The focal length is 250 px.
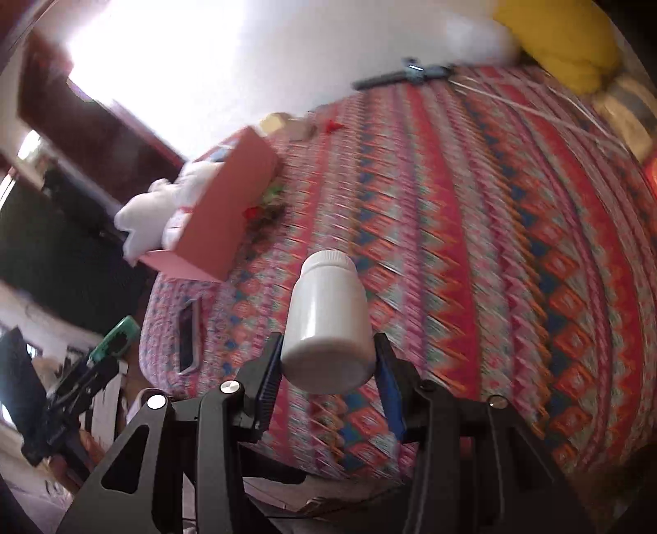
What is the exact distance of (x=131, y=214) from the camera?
0.43 m

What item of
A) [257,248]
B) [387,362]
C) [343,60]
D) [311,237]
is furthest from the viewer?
[343,60]

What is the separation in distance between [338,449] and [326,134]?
563 mm

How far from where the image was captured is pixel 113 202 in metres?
1.34

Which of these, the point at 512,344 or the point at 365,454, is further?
the point at 365,454

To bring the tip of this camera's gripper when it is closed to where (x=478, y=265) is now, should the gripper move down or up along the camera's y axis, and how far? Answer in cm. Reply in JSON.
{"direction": "up", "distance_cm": 4.3}

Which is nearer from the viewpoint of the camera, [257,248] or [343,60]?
[257,248]

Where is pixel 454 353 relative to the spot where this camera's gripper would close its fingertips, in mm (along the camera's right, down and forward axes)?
(114, 36, 63)

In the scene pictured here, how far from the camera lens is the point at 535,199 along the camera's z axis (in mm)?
204

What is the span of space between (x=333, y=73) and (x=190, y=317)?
29.18 inches

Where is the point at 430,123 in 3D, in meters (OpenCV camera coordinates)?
(0.184, -0.254, 0.351)

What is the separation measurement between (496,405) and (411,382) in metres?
0.03

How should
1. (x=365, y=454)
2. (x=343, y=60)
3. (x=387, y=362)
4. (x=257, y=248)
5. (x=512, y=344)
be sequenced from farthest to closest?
(x=343, y=60), (x=257, y=248), (x=365, y=454), (x=512, y=344), (x=387, y=362)

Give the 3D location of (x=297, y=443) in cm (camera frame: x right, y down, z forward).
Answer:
(-3.0, 19.5, 23.6)

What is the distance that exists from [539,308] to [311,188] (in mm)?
382

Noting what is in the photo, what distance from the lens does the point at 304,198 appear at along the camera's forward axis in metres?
0.42

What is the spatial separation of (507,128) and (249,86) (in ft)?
2.45

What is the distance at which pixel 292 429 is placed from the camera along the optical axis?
0.803 feet

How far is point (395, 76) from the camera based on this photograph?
1.553 ft

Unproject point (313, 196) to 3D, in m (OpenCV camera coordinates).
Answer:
(-0.017, -0.124, 0.408)

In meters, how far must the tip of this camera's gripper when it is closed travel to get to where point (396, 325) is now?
0.13

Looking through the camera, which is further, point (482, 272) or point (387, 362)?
point (482, 272)

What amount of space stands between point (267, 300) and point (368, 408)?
205 millimetres

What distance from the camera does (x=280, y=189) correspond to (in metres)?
0.48

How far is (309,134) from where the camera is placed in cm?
54.4

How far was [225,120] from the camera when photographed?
0.77m

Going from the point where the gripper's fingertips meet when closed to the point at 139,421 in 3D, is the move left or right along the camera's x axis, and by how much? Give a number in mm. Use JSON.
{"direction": "left", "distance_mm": 58}
